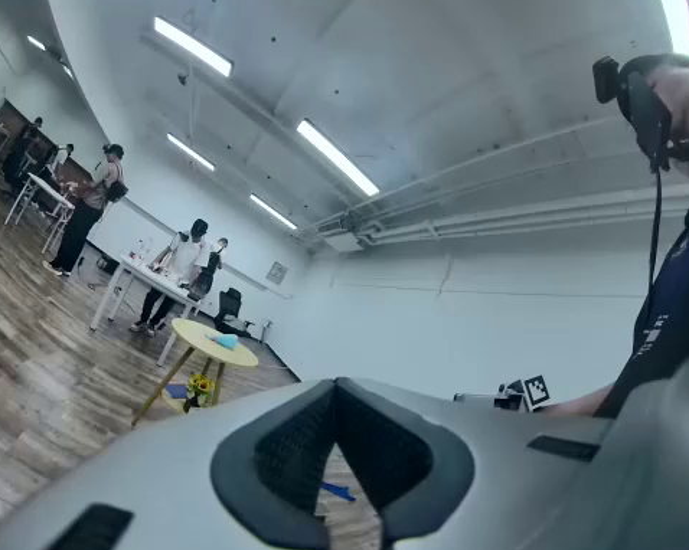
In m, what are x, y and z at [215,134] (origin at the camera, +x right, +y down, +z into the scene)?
(-3.478, -3.789, 4.699)

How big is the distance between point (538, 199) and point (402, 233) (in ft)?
8.11

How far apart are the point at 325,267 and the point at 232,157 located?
437.2 centimetres

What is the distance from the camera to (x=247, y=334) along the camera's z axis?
4.47 meters

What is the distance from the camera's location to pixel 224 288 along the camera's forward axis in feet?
22.27

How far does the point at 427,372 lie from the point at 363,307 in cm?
207.8

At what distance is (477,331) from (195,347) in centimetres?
323.7

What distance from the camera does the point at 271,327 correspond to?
25.018 ft

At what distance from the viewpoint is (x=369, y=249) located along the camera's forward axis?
5760 millimetres

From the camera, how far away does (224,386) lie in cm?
275.4

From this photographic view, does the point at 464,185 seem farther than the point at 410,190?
No

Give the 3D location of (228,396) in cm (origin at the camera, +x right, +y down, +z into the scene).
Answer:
(-157.4, 168.1, 255.1)

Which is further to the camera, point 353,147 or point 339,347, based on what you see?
point 339,347

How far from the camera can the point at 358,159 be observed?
4183mm

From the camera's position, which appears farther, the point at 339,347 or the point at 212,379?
the point at 339,347

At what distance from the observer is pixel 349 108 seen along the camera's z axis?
3203mm

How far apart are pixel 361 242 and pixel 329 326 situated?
2239 millimetres

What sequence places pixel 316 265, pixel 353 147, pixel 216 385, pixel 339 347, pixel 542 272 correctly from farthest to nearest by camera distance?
pixel 316 265, pixel 339 347, pixel 353 147, pixel 542 272, pixel 216 385

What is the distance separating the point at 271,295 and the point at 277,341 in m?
1.74

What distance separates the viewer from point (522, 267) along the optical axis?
8.707 feet

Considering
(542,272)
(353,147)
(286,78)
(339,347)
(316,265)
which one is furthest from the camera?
(316,265)

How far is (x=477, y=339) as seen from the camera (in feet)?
8.84

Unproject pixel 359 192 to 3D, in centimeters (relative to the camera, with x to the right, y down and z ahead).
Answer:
(34.8, -188.4, 472.8)
